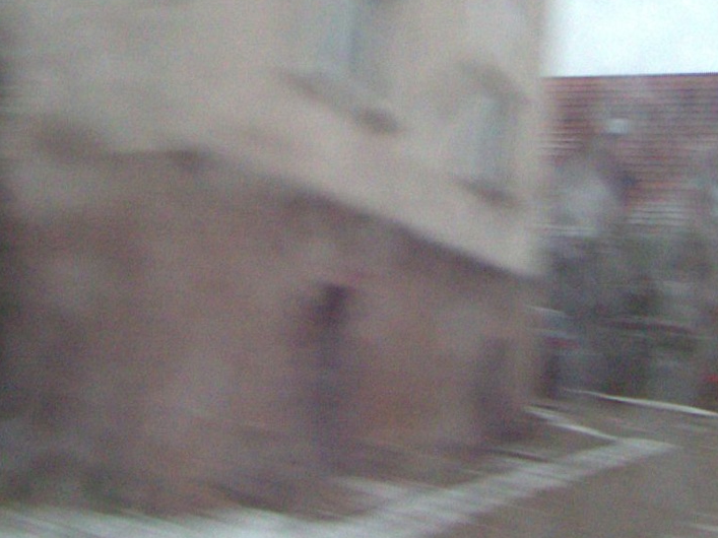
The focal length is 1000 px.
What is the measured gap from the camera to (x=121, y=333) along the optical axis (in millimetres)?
7041

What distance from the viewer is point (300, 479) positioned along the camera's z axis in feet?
24.9

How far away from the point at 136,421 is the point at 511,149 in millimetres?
8234

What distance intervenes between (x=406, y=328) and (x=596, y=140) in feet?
63.3

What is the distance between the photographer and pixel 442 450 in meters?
11.3

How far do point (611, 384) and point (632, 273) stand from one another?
2.31 meters

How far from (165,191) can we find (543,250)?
8.94 metres

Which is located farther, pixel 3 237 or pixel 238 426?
pixel 238 426

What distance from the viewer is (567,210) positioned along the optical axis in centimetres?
1614

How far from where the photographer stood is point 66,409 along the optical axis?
7.16 m

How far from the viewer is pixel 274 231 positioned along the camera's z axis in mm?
7888

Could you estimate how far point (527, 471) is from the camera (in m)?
10.4

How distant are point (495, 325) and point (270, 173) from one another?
18.3 feet

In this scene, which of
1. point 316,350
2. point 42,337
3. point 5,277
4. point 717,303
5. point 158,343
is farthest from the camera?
point 717,303

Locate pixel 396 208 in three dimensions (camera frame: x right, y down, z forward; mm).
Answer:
(381, -579, 10246)

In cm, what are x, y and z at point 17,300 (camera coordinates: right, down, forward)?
(-223, 20, 650)

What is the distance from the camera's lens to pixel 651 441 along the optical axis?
47.0 ft

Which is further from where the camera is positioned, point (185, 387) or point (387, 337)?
point (387, 337)

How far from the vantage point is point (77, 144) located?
7.61 meters

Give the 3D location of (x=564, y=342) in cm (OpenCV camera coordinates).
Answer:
(384, 134, 1881)

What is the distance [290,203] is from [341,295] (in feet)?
4.43

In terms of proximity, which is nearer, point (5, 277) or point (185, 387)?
point (5, 277)

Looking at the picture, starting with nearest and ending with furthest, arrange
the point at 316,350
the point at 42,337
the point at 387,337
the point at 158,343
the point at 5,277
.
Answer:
the point at 5,277 → the point at 158,343 → the point at 42,337 → the point at 316,350 → the point at 387,337
